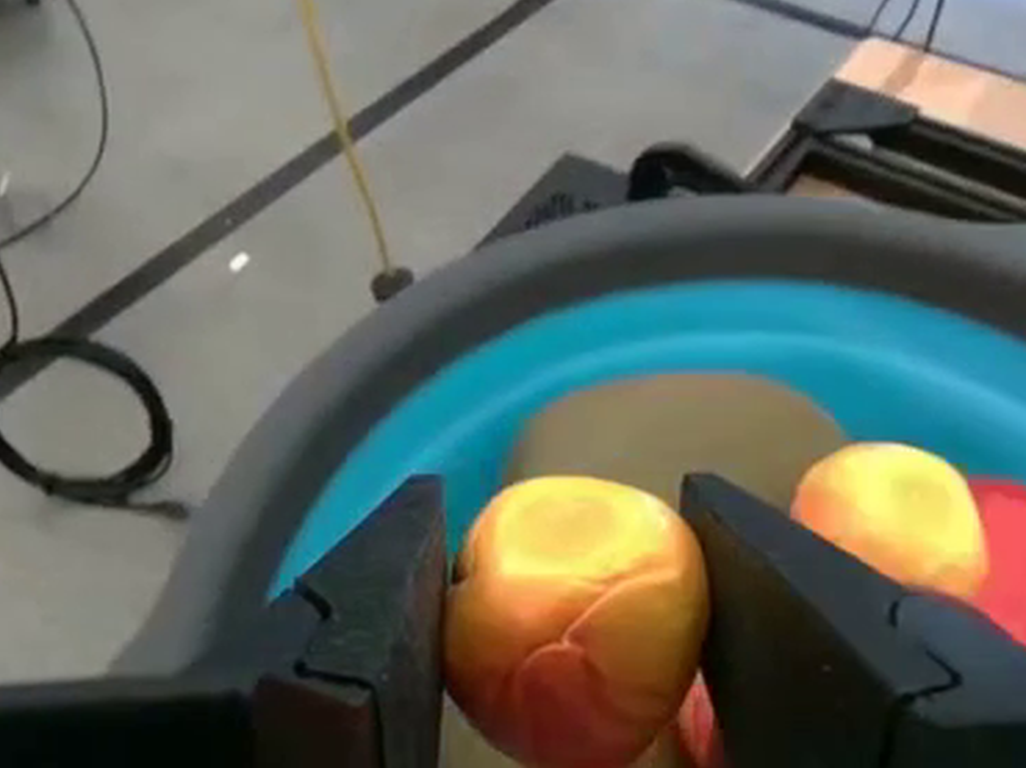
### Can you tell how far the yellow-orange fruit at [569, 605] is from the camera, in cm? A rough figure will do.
9 cm.

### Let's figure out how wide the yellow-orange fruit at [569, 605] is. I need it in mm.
26 mm.

